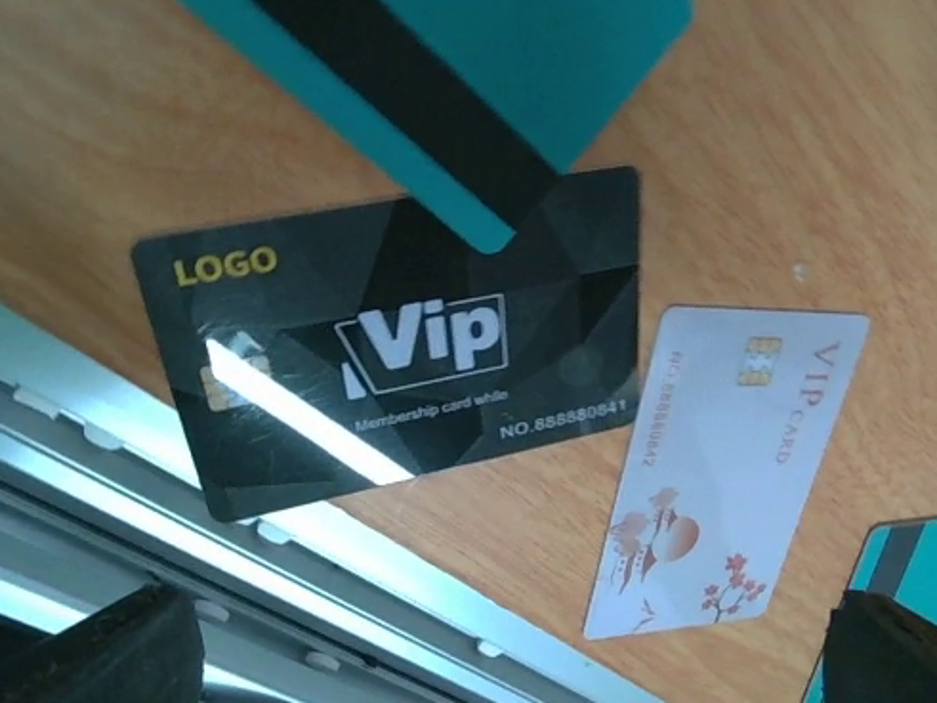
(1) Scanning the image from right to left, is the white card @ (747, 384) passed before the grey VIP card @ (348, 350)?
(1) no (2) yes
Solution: 2
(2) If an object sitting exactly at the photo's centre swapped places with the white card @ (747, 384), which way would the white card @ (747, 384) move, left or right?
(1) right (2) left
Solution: 2
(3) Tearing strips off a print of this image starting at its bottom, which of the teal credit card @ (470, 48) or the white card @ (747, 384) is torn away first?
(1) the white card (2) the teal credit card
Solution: 1
